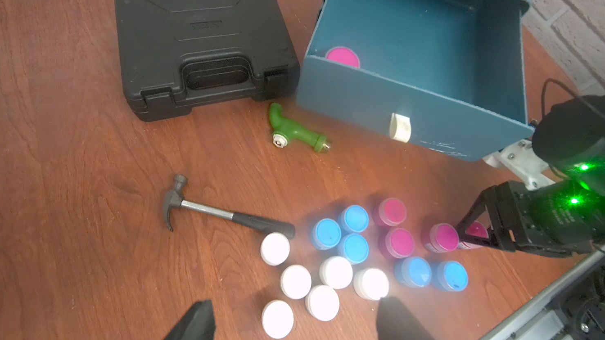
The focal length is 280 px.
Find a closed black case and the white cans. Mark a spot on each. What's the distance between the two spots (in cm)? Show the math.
Closed black case: at (200, 39), depth ≈ 38.4 cm
White cans: at (296, 281), depth ≈ 31.4 cm
Offset in the image plane ≈ 31.6 cm
Depth offset = 38.4 − 31.4 = 7.0 cm
Total distance = √(offset in the image plane² + depth offset²) = √(31.6² + 7.0²) = 32.4 cm
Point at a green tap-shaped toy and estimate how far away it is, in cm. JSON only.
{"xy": [294, 131], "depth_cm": 40.0}
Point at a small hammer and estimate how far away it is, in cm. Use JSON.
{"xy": [226, 216], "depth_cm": 35.4}
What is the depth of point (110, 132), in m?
0.384
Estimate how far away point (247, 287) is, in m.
0.336
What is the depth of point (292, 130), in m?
0.400
